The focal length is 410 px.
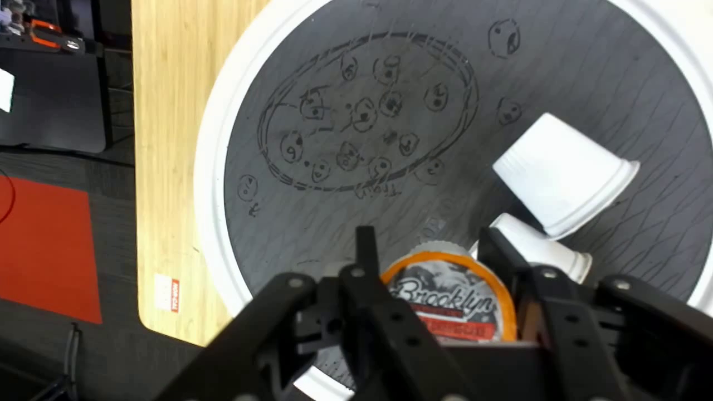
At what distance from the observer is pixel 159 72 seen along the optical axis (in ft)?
1.467

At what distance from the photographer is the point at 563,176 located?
0.177 m

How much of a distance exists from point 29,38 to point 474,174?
0.643m

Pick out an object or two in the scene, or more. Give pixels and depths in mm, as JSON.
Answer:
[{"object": "small white cup", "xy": [445, 295], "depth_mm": 139}]

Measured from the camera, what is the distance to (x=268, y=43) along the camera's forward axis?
0.224 metres

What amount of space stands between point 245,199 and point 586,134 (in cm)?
19.7

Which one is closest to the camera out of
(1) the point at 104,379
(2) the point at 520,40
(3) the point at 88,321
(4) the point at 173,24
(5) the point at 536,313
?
(5) the point at 536,313

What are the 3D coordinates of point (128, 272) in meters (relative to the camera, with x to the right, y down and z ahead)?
(-0.936, 0.287, 1.679)

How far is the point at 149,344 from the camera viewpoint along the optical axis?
5.878ft

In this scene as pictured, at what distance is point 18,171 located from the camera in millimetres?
1593

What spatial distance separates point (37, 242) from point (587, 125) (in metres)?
2.092

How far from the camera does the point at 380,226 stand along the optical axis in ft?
0.804

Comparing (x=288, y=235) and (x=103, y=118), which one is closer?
(x=288, y=235)

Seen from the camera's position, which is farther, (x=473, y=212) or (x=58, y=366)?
(x=58, y=366)

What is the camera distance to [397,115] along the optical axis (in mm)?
224

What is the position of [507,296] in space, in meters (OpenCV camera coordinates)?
(0.050, 0.031, 0.137)

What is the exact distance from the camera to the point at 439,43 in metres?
0.208

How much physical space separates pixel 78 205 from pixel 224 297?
5.402ft
